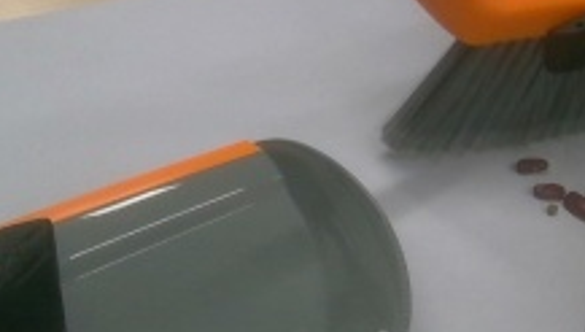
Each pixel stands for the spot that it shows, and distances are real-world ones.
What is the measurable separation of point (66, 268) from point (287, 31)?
226mm

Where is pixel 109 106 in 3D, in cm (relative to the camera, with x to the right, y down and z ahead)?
(-9.4, -3.0, 29.8)

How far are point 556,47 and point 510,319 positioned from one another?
0.381 ft

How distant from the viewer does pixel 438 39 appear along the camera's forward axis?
389 millimetres

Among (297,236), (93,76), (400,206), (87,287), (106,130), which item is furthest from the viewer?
(93,76)

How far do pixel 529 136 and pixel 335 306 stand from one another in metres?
0.159

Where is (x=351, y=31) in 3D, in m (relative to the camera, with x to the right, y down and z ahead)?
(0.038, -0.087, 0.388)

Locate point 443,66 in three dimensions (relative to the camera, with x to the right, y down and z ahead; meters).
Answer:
(0.069, -0.045, 0.274)

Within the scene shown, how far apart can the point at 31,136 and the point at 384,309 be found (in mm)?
181

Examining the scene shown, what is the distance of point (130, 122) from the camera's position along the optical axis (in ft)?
0.944

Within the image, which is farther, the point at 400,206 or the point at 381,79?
the point at 381,79

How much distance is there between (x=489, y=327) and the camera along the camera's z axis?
209 mm

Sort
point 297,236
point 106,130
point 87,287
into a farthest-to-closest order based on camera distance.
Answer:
1. point 106,130
2. point 297,236
3. point 87,287

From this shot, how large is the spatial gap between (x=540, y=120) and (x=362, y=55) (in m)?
0.111

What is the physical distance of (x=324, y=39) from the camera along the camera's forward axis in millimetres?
376

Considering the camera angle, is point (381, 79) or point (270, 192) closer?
point (270, 192)

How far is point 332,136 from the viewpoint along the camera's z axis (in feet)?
0.963

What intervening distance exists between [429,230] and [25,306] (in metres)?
0.196

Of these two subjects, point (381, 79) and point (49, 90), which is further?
point (381, 79)

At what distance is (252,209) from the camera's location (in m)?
0.241

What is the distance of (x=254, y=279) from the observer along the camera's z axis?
214mm

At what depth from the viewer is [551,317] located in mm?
215

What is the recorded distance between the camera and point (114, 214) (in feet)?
0.752
